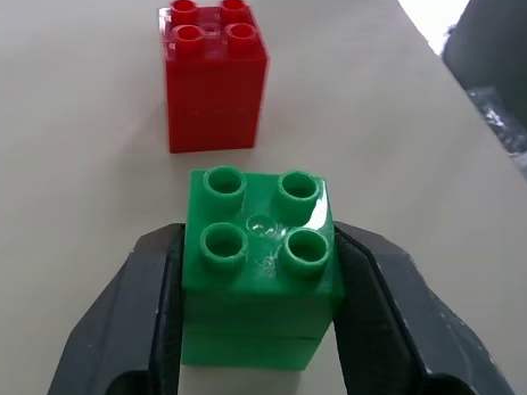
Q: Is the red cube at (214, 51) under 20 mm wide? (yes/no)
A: no
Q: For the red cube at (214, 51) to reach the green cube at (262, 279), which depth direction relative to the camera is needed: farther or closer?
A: closer
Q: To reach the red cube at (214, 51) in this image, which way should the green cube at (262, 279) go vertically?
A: up
